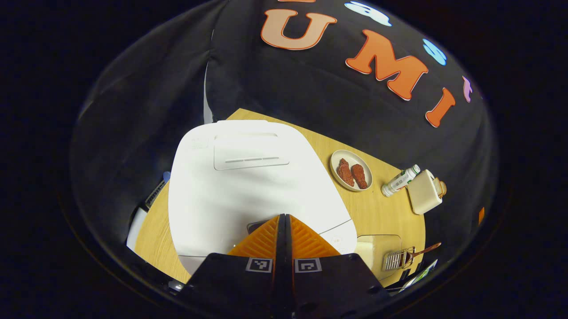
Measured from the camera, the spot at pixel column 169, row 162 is 65.9 centimeters away.
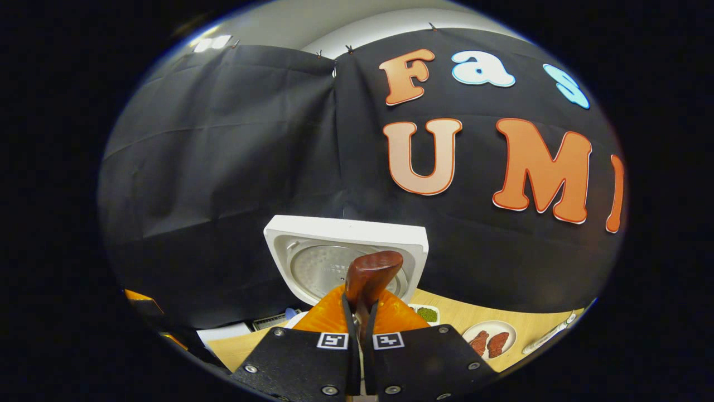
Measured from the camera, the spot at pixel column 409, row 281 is 23.4 centimeters away.
